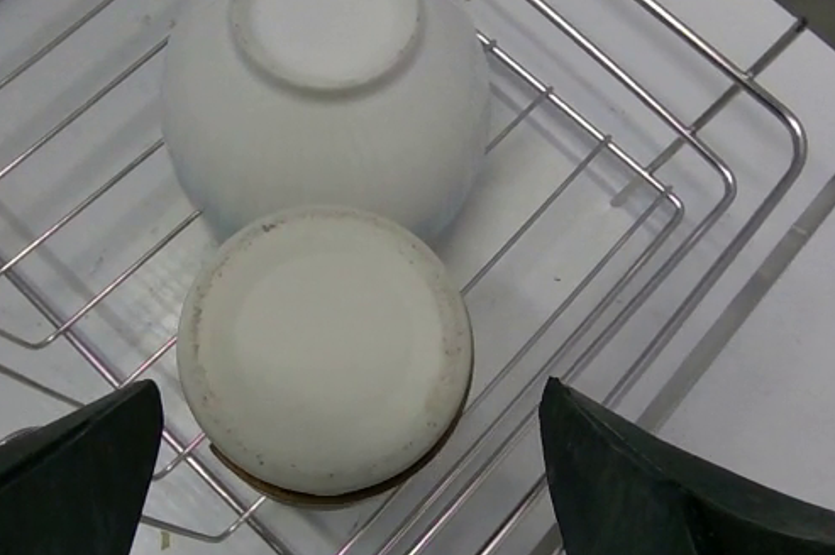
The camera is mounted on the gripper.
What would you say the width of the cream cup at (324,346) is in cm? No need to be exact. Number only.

6

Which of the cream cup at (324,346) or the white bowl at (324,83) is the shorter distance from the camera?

cream cup

